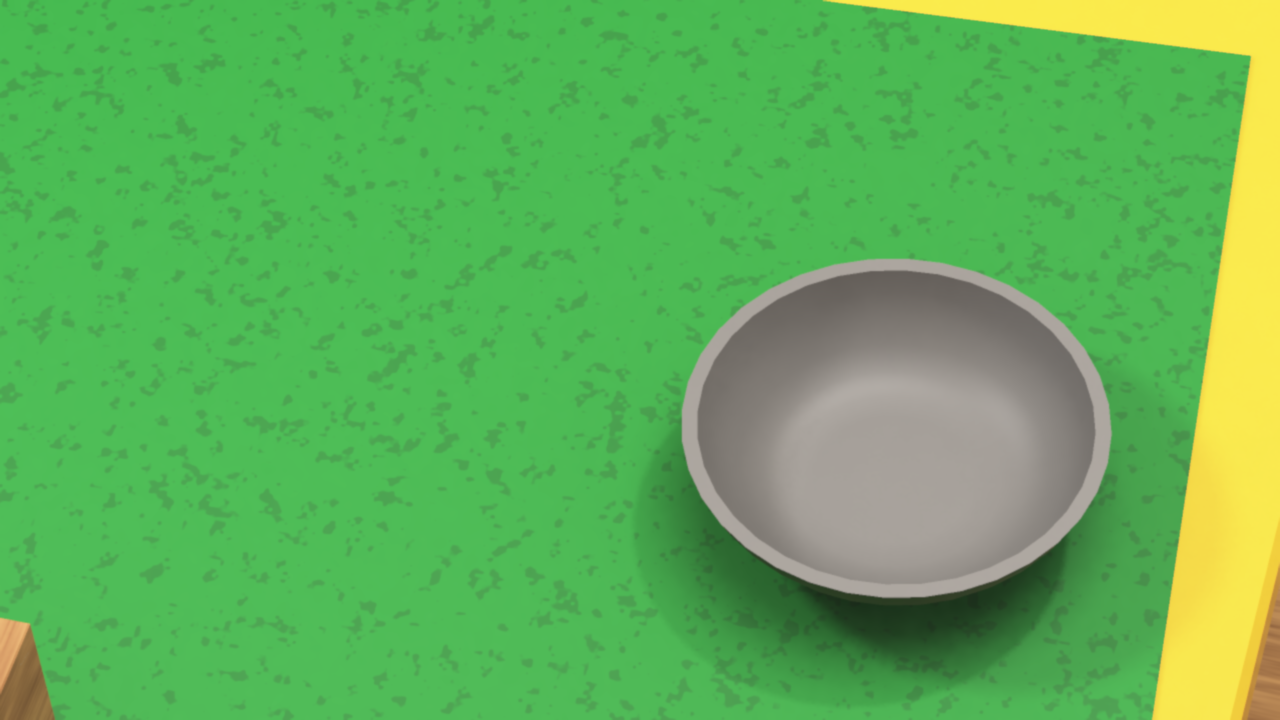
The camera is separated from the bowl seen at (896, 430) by 76.6 cm.
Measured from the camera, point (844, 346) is 77.3 cm away.
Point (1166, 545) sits 75.2 cm from the camera.
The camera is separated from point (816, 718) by 72.9 cm.
